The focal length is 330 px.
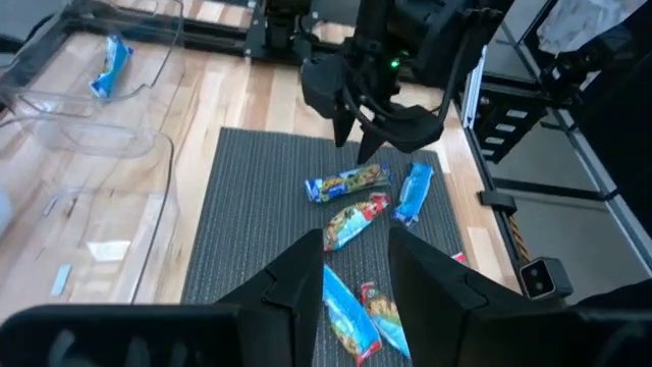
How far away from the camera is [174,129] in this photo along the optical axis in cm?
49.2

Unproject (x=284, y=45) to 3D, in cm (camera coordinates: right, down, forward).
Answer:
(-8.2, -26.5, 61.7)

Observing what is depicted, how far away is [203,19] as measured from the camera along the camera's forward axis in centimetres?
65.1

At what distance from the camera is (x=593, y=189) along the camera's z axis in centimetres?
195.8

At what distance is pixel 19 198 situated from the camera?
0.385 meters

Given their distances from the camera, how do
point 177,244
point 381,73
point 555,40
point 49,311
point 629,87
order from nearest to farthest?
point 49,311, point 381,73, point 177,244, point 629,87, point 555,40

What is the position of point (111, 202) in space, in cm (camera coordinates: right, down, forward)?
(-26.8, 1.9, 40.4)

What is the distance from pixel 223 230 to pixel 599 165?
7.963 ft

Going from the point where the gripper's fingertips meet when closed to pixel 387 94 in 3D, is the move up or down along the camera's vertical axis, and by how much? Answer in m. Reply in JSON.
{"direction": "up", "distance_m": 0.120}

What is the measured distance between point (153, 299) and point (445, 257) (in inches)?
14.13

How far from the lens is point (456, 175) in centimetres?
55.1

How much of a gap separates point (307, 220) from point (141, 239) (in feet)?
0.659

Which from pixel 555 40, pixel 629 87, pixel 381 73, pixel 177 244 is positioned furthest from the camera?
pixel 555 40

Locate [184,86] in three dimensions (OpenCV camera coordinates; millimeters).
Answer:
(-242, -169, 552)

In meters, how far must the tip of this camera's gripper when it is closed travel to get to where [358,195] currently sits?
0.377

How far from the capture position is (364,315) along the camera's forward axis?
357 millimetres

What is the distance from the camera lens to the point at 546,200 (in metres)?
1.822

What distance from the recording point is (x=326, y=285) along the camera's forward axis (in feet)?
1.201

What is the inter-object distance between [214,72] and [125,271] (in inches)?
14.72

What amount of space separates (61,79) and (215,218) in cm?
35.3

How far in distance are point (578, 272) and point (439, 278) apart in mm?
1939

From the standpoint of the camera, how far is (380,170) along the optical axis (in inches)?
19.75

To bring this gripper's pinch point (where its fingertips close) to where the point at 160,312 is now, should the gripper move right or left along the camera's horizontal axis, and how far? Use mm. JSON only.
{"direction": "left", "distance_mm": 28}

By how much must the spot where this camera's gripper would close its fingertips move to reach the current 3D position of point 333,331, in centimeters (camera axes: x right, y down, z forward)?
(-0.4, 14.2, 25.5)

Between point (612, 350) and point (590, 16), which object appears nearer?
point (612, 350)

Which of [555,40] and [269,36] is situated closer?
[269,36]

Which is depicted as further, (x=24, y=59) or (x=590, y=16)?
(x=590, y=16)
